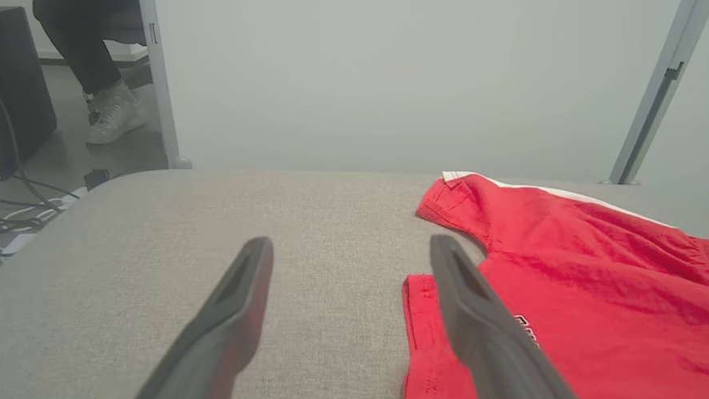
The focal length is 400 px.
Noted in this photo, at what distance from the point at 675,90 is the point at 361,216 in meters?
0.795

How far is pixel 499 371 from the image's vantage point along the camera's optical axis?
66 mm

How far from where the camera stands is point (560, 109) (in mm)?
818

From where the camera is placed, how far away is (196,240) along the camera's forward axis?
1.244ft

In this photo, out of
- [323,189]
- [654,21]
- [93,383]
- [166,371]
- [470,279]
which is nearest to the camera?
[166,371]

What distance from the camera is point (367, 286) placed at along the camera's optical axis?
1.080ft

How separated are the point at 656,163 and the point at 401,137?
59.2 cm

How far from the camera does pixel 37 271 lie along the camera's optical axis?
0.343 meters

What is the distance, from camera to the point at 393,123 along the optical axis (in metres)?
0.835

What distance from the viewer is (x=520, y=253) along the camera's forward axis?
35.6 cm

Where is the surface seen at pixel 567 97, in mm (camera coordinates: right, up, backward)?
(437, 208, -806)

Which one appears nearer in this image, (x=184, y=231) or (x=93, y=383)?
(x=93, y=383)

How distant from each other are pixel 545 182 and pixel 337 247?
1.168ft

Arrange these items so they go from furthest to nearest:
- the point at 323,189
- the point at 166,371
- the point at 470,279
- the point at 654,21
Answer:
the point at 654,21, the point at 323,189, the point at 470,279, the point at 166,371

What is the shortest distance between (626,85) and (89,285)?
956 mm

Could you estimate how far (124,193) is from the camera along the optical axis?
475mm

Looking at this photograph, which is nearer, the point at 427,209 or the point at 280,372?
the point at 280,372

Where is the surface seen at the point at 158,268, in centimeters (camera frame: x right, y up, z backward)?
(-17.1, -6.1, -34.2)

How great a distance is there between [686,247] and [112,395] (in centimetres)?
49.1

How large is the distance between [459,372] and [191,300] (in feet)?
0.683

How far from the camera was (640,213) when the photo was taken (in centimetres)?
47.5

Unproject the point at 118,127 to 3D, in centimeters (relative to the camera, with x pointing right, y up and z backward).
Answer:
(-105.9, 32.2, -178.0)

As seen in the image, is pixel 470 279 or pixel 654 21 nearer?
pixel 470 279
